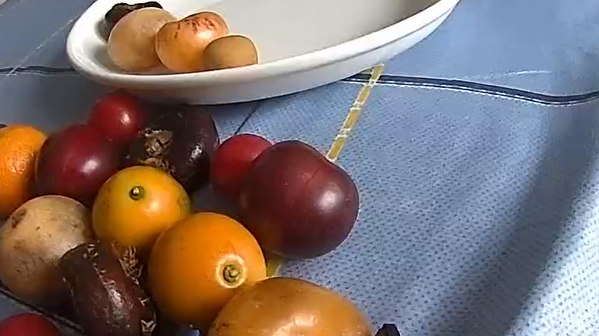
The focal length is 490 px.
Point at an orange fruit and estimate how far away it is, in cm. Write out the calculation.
Pixel: (206, 260)
Edges: (157, 304), (245, 228)
Size in the image = √((245 − 157)² + (304 − 228)²) = 116 px
Actual size ≈ 3.5 cm
Depth = focal length × actual size / size in the image = 490 × 3.5 / 116 = 14.8 cm
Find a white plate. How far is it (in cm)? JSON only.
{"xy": [328, 1], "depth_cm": 30.7}
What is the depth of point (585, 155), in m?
0.171
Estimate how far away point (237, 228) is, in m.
0.145
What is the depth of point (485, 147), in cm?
19.0
